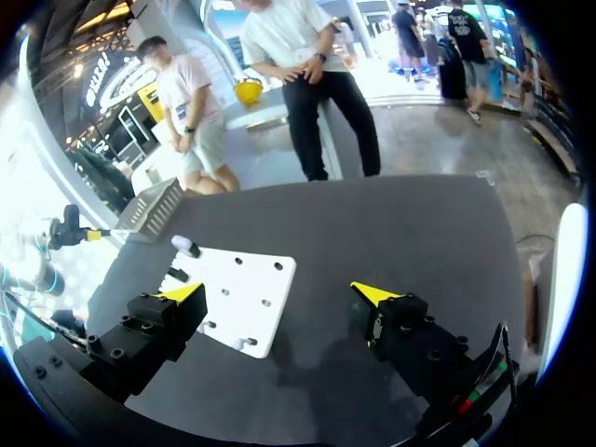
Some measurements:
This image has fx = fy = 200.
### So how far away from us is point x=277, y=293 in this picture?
26.7cm.

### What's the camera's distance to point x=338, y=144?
Estimated at 107.6cm.

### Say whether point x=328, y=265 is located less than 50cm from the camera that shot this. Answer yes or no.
Yes

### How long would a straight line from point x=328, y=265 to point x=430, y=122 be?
211.0cm

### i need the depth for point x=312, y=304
Point x=312, y=304 sits about 24.3cm away.

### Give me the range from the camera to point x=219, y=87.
It's about 229.2cm away.

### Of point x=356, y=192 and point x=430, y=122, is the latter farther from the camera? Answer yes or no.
Yes

